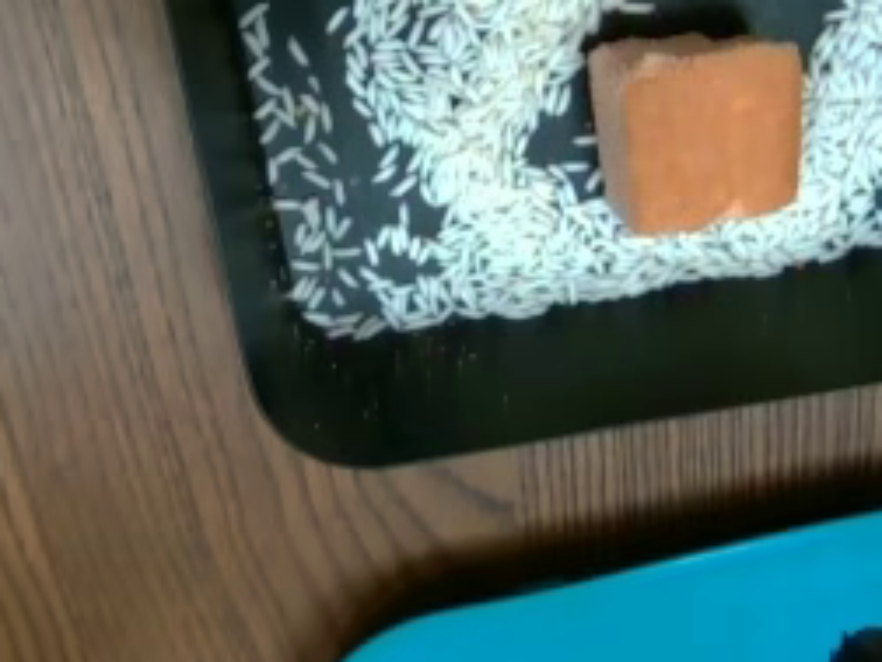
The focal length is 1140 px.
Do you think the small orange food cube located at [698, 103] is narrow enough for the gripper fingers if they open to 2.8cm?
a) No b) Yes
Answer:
a
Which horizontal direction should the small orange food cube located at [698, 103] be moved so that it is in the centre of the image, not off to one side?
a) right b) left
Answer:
b
